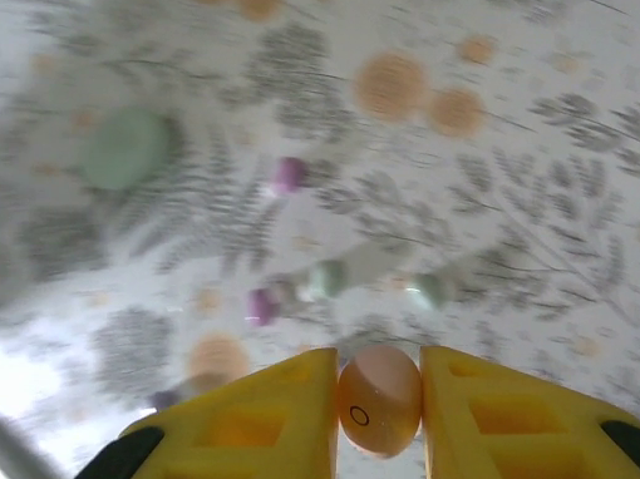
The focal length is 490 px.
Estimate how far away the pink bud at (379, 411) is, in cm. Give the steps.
Physical span ≈ 1.9 cm
Endpoints: (379, 345), (379, 455)
Span in pixels = 455 − 345 = 110 px
Depth = focal length × physical span ÷ span in pixels = 490 × 1.9 ÷ 110 = 8.5 cm
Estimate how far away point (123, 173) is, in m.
0.292
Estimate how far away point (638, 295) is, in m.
0.244
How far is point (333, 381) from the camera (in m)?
0.080
